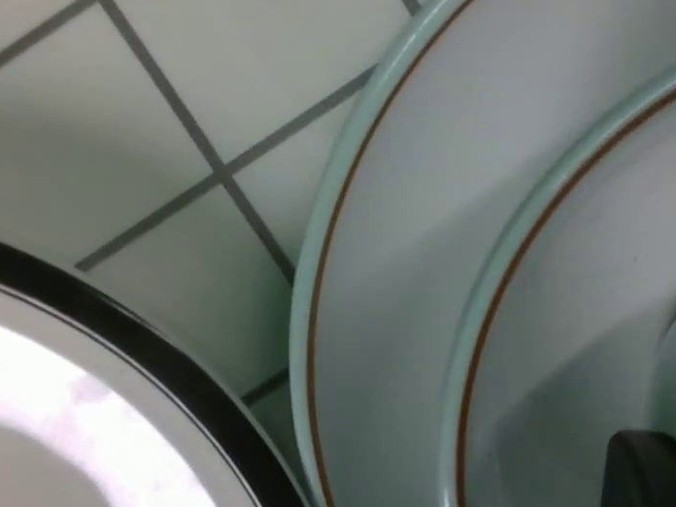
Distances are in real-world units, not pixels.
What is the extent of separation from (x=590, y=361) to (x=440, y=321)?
0.108 ft

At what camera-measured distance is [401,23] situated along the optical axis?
0.163 meters

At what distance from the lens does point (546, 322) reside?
185 millimetres

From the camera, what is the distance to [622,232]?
0.184 m

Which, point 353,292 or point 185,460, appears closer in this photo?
point 185,460

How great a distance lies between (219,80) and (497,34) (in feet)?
0.182

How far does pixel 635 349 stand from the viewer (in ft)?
0.604

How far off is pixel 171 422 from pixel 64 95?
0.205 ft

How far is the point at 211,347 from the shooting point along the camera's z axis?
16.8 cm

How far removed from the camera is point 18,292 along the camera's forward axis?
142 mm

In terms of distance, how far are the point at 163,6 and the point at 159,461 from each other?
0.271 feet

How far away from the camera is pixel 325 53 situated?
16.3cm

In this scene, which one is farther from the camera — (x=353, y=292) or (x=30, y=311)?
(x=353, y=292)

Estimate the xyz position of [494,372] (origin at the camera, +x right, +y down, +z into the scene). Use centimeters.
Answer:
(3.3, 2.5, 18.5)

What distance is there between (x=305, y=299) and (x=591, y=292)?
61 mm

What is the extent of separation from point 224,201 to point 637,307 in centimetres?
9.0

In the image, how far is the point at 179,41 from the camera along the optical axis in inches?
6.40

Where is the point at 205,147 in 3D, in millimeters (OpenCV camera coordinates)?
(-25, -20, 165)

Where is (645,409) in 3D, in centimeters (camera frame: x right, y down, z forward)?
(6.3, 3.2, 17.7)

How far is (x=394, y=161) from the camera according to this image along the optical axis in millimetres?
176
